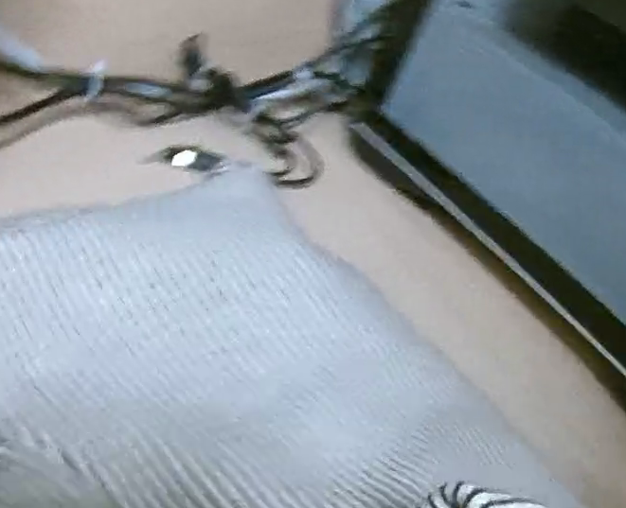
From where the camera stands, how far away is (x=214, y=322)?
25.3cm

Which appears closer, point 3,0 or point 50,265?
point 50,265

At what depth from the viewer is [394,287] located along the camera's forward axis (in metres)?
0.390

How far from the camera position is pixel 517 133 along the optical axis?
413mm

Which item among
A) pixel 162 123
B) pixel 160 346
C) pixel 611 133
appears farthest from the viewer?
pixel 162 123

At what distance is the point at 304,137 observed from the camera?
1.637 ft

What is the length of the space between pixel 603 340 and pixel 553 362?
0.113ft

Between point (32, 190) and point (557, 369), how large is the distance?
30.4 cm

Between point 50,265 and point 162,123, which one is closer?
point 50,265

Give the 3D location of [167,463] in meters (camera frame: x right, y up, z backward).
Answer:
(-0.045, -0.060, -0.202)

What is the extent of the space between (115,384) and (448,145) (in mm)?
295

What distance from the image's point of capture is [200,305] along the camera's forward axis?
25.7cm

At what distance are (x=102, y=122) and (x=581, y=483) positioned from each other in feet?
1.125

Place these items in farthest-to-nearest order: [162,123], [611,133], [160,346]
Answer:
[162,123] → [611,133] → [160,346]

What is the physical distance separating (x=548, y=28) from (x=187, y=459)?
1.078ft

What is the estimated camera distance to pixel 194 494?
0.634ft

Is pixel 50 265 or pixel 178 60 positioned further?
pixel 178 60

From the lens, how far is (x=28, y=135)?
38.9cm

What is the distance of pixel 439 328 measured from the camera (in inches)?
14.60

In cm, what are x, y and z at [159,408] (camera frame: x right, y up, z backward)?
(-5.0, -4.7, -21.9)

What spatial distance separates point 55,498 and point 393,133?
1.171 ft

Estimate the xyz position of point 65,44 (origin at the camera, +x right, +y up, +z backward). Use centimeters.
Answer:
(-15.9, 13.6, -42.0)

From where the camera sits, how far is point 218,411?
0.732 feet
